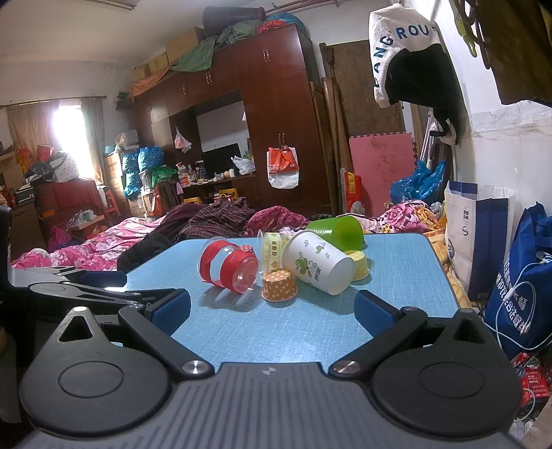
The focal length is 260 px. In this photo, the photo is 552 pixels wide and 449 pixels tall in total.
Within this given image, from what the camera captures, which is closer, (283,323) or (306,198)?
(283,323)

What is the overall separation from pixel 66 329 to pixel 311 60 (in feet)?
9.964

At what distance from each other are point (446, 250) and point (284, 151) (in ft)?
6.598

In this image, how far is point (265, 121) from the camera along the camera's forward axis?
8.340 ft

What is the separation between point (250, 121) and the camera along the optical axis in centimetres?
261.0

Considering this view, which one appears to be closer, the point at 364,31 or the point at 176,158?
the point at 364,31

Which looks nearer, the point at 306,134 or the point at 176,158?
the point at 306,134

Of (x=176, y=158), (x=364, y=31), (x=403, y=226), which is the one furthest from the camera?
(x=176, y=158)

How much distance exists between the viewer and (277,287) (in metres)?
0.314

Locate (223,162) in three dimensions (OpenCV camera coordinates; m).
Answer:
(-0.647, -0.912, 3.253)

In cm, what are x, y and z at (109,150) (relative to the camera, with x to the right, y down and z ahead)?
(-247.6, -124.5, 321.8)

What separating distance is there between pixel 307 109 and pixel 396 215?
1658mm

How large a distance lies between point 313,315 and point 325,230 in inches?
5.72

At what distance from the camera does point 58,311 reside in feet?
0.371

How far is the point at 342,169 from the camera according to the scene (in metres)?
2.583

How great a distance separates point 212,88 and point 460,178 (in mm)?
2705

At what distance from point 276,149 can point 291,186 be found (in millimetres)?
422

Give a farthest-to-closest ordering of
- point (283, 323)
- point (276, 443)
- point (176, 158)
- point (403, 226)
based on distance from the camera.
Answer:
point (176, 158)
point (403, 226)
point (283, 323)
point (276, 443)

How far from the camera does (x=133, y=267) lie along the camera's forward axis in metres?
1.115

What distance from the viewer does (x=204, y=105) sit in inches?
115.36

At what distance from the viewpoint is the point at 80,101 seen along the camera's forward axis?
106.04 inches

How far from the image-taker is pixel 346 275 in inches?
11.88

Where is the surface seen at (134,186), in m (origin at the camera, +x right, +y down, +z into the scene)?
(-1.897, -0.622, 3.156)
